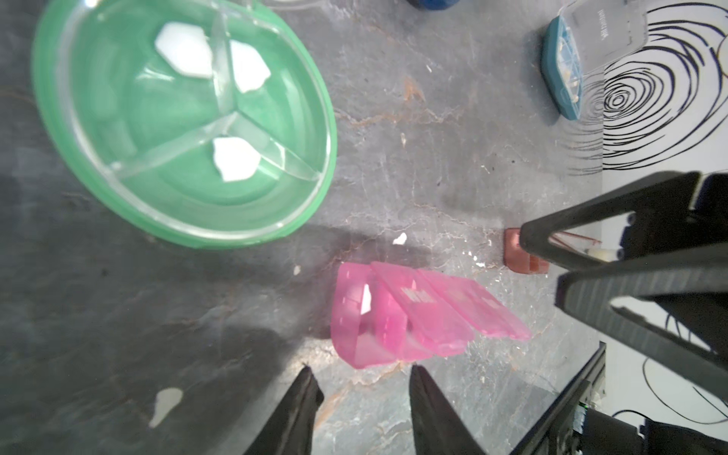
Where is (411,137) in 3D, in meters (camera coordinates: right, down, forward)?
(0.029, -0.051, 0.152)

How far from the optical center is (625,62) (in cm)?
56.7

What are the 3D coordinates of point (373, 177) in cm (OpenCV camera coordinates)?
(0.6, -2.5, 13.3)

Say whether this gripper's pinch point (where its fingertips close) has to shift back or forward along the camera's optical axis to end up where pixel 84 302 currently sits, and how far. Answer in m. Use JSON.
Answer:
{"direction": "back", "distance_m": 0.028}

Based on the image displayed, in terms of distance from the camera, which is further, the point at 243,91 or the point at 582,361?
the point at 582,361

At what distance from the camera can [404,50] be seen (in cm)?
14.6

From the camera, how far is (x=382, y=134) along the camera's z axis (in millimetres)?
137

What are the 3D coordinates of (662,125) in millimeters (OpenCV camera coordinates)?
(618, -200, 521)

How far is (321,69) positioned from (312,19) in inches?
0.76

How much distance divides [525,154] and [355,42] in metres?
0.228

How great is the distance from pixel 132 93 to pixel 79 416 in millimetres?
82

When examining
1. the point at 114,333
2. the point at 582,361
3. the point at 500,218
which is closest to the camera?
the point at 114,333

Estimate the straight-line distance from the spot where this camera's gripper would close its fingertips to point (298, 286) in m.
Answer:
0.041

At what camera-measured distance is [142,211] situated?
6.2 cm

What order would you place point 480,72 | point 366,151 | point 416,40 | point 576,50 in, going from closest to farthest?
point 366,151 → point 416,40 → point 480,72 → point 576,50

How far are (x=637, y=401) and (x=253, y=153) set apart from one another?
2.644 feet

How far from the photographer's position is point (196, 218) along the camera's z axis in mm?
72

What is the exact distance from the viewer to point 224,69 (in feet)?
0.270

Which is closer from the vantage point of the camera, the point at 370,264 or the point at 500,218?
the point at 370,264

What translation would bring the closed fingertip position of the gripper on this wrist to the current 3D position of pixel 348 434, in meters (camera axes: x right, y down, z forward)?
(-0.007, 0.045, 0.031)

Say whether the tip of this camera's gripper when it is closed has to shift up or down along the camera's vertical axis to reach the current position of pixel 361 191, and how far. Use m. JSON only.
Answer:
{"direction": "up", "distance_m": 0.068}

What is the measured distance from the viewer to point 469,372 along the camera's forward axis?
0.668ft

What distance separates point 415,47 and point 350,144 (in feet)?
0.258

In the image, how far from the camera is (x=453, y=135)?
0.592 feet

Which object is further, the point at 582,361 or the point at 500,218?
the point at 582,361

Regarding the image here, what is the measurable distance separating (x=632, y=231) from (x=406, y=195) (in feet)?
0.395

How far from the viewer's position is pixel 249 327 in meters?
0.095
